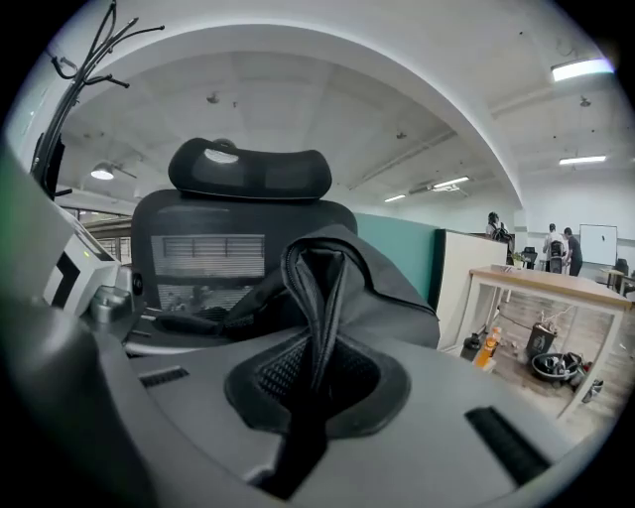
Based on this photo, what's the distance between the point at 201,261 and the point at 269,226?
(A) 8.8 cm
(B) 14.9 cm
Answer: B
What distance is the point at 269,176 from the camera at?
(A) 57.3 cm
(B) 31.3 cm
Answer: B
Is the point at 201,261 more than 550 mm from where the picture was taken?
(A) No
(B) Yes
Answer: A
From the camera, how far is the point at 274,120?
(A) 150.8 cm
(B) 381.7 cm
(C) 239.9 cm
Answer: C
